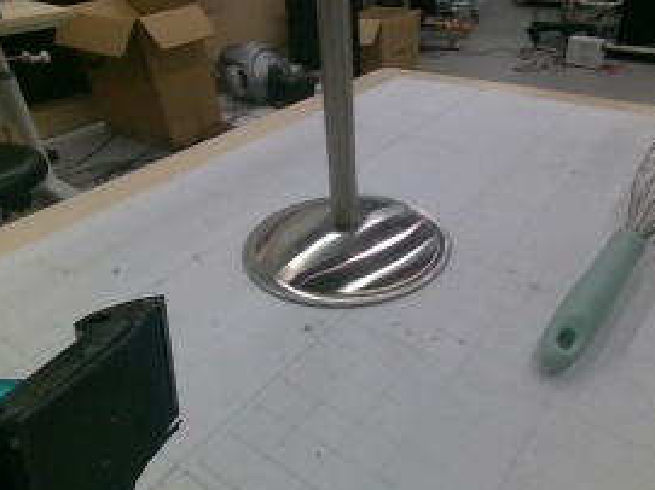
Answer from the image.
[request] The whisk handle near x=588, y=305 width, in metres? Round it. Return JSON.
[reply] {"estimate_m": 0.02}
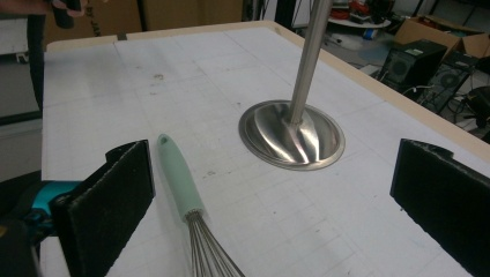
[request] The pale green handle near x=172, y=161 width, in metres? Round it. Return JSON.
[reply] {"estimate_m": 0.02}
